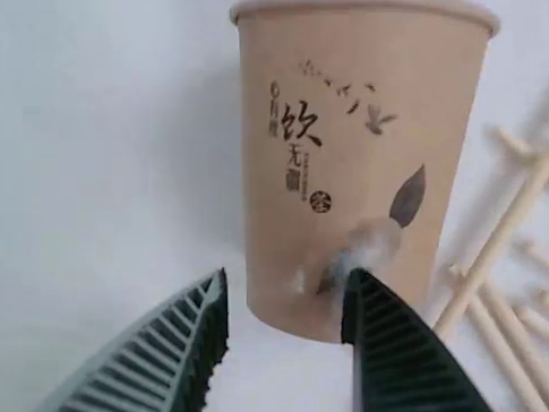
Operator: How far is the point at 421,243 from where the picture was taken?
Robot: 142 millimeters
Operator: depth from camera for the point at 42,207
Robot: 190 millimeters
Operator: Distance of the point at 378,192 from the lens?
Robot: 130 millimeters
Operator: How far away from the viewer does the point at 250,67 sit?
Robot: 135 millimeters
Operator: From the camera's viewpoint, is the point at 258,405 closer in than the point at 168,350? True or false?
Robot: false
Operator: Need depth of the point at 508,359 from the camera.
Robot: 200 millimeters
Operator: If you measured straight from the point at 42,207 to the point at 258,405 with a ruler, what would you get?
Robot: 118 millimeters
